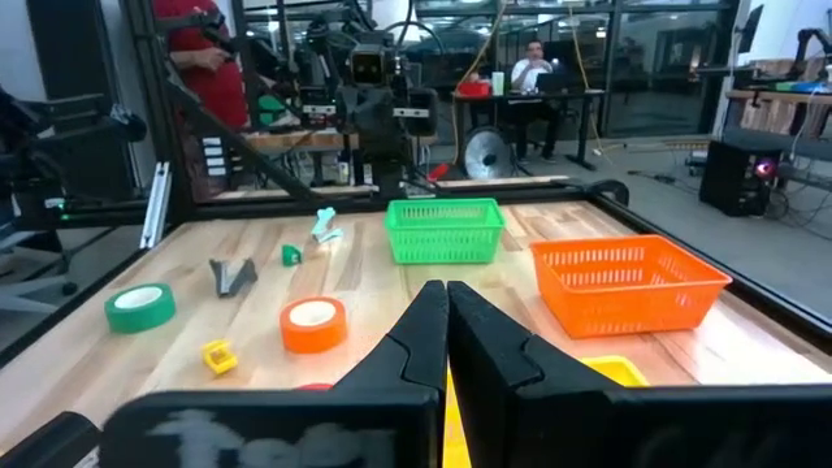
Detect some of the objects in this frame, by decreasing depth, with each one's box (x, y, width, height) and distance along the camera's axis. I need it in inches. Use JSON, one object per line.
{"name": "black laptop", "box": [536, 69, 32, 25], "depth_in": 153.3}
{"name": "round fan", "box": [464, 127, 50, 52], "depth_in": 141.2}
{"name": "black computer tower", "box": [699, 142, 84, 75], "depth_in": 117.1}
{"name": "light blue plastic object", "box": [311, 207, 32, 36], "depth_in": 25.3}
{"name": "small green object", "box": [282, 244, 20, 22], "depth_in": 22.1}
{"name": "green plastic basket", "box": [385, 199, 121, 65], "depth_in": 20.6}
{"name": "orange plastic basket", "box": [532, 235, 200, 103], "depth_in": 18.5}
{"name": "green tape roll", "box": [105, 283, 71, 51], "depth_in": 16.7}
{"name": "orange tape roll", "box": [280, 298, 67, 56], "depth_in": 15.1}
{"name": "yellow plastic part", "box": [202, 339, 36, 35], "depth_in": 14.4}

